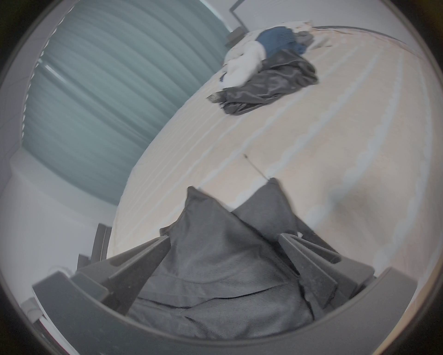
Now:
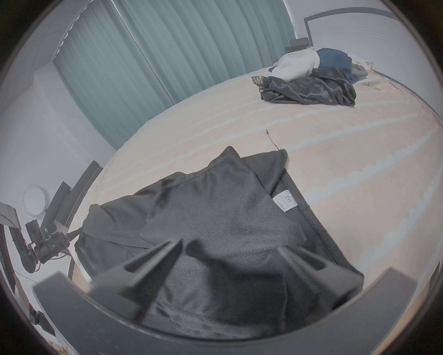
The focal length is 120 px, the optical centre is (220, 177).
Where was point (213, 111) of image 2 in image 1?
[187, 145]
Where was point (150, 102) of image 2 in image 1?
[127, 150]
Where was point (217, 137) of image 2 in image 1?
[201, 177]
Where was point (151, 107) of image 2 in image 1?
[130, 154]
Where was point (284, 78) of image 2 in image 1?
[237, 84]
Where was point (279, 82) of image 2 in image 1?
[234, 91]
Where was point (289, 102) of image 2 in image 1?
[254, 107]
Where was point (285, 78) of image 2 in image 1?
[238, 84]
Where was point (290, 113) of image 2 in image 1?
[259, 121]
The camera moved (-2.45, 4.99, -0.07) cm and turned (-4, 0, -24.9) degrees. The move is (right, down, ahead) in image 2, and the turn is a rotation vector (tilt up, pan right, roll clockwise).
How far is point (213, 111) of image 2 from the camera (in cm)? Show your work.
In image 1: (187, 145)
Lens distortion: too large to triangulate
Depth ≈ 36.6 cm
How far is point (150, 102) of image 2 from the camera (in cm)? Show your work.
In image 1: (127, 150)
Lens distortion: too large to triangulate
Depth ≈ 136.2 cm
